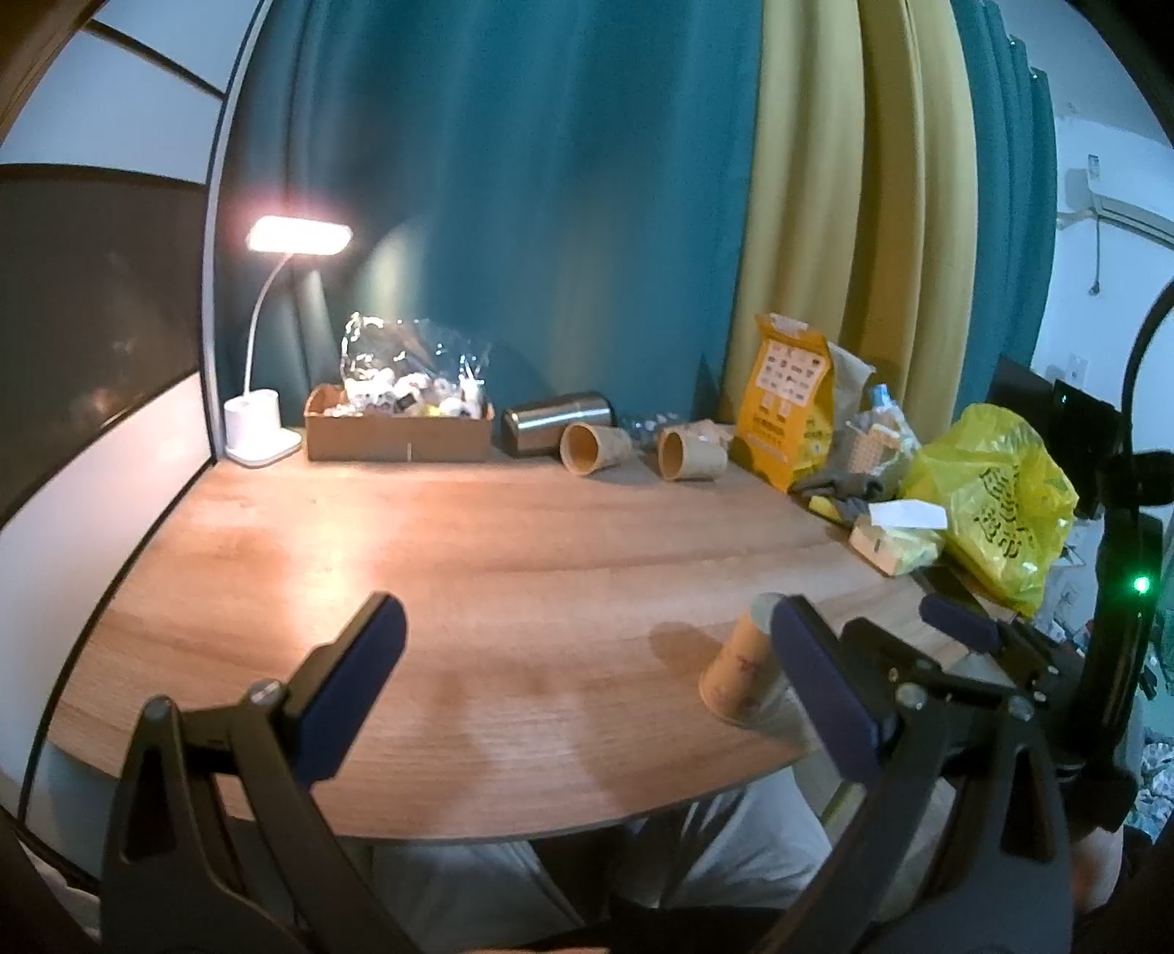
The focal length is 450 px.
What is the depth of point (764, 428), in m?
0.686
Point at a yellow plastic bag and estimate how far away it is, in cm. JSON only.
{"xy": [968, 465], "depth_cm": 47.9}
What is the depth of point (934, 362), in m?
0.728
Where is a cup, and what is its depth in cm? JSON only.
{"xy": [588, 448], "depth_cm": 62.7}
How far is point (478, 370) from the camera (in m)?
0.651
